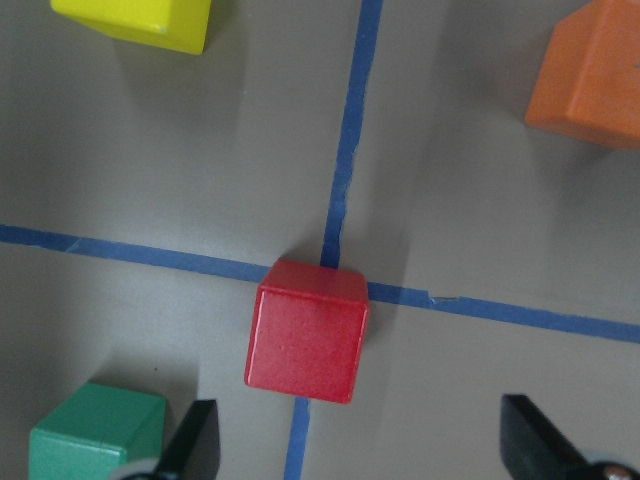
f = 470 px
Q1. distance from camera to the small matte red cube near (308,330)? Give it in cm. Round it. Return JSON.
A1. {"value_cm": 20}

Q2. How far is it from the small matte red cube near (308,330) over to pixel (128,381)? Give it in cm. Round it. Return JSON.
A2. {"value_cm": 13}

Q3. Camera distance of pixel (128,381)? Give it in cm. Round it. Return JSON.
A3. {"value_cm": 27}

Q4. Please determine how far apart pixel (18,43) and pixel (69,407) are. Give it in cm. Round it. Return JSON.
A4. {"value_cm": 19}

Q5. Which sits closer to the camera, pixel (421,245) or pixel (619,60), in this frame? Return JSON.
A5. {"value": "pixel (619,60)"}

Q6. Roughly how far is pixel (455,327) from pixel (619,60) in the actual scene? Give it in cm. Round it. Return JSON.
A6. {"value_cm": 14}

